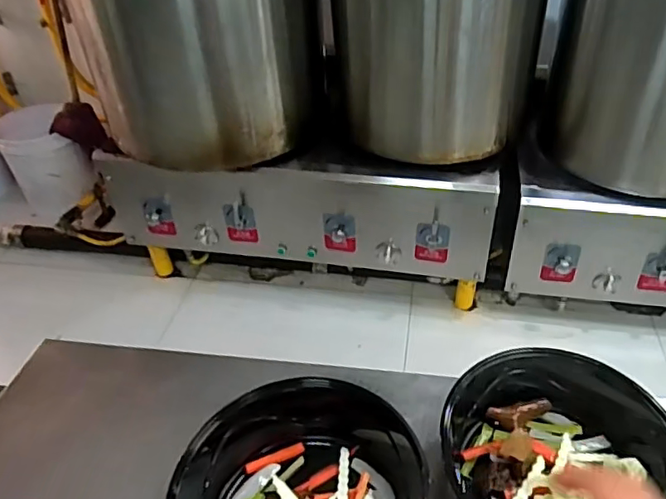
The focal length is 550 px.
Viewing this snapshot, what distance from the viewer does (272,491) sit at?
606 mm

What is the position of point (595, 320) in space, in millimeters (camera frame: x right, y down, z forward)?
(941, 255, 1941)

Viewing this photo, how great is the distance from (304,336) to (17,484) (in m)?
1.303

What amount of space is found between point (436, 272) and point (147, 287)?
122.2cm

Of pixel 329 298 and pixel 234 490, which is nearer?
pixel 234 490

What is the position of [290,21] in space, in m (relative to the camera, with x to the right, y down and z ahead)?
(-0.121, -0.653, 1.575)

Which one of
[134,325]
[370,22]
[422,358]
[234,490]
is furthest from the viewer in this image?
[134,325]

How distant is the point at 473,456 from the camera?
0.630 m

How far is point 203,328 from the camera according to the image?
6.510 feet

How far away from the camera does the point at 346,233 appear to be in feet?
6.005

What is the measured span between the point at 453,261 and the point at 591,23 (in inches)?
31.52

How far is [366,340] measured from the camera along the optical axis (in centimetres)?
193.5

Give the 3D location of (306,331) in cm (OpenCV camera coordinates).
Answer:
(-9.0, 28.3, 195.4)

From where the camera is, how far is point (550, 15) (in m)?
1.673

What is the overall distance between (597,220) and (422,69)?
709mm

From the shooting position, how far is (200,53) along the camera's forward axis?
1.591 metres

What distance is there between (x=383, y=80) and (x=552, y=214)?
0.652 meters

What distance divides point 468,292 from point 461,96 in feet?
2.313

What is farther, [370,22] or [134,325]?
[134,325]

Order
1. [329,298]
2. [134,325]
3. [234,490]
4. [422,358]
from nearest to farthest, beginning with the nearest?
1. [234,490]
2. [422,358]
3. [329,298]
4. [134,325]

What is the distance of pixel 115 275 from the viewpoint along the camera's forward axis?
2344 mm

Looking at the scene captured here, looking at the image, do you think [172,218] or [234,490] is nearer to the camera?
[234,490]

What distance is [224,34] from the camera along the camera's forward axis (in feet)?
5.110
